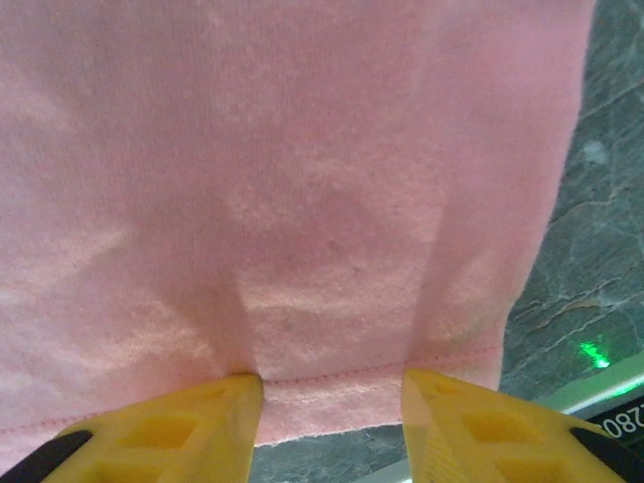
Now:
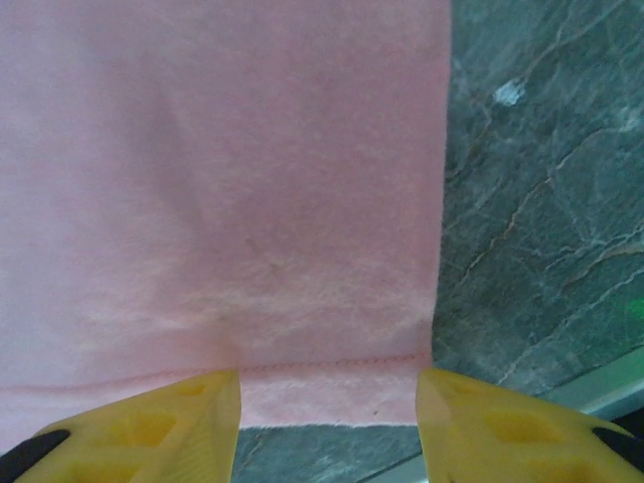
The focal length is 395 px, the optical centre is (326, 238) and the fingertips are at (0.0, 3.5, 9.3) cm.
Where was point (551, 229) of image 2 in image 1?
[527, 286]
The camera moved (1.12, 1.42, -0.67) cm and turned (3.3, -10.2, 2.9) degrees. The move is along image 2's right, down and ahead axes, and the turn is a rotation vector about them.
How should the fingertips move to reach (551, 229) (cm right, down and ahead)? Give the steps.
Same point in image 1: (527, 286)
Lens distortion: small
Without the rotation = (527, 286) rotated by (-3.3, 10.2, -2.9) degrees = (631, 303)
Shift in x = 631 − 551 = 80 px
Pixels from centre = 631 − 326 = 305 px
Depth = (focal length × move right − pixels from centre × move ahead) / shift = (395 × 1.12 − 305 × (-0.67)) / 80 = (442.4 − (-204.35)) / 80 = 646.75 / 80 = 8.1 cm
Right of the camera = (x − centre x) × depth / focal length = (551 − 326) × 8.1 / 395 = 4.6 cm
Down from the camera = (y − centre y) × depth / focal length = (229 − 238) × 8.1 / 395 = -0.2 cm
Offset = (right, down, depth) − fingertips = (4.6, -0.2, 8.1) − (0.0, 3.5, 9.3) = (4.6, -3.7, -1.2) cm
Would the fingertips close on that exact spot? no
